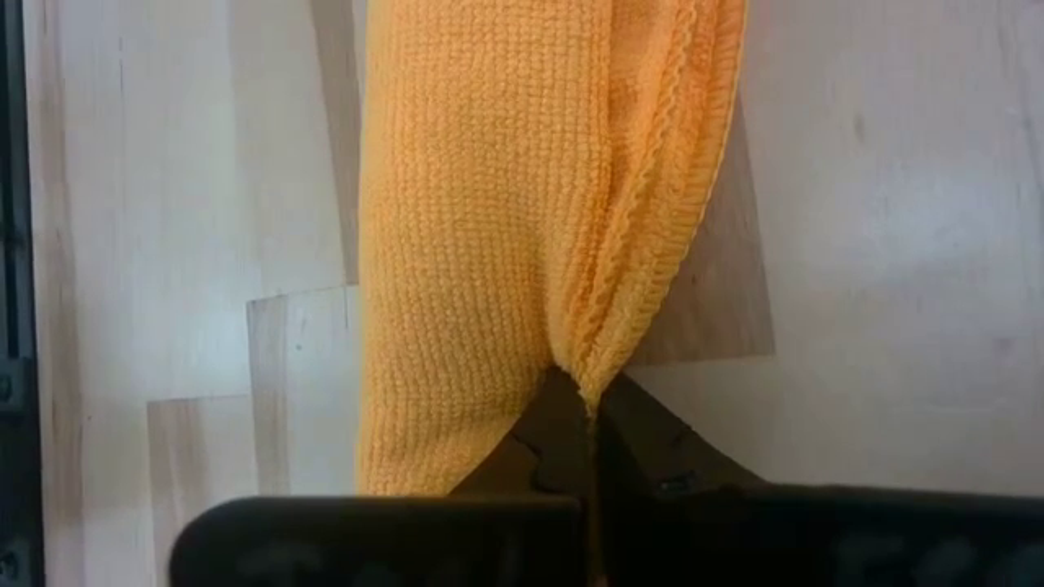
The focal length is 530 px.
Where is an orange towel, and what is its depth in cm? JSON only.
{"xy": [548, 103], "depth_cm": 8.9}
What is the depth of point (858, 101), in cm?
8.5
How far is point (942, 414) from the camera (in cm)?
8.1
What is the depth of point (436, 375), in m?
0.094
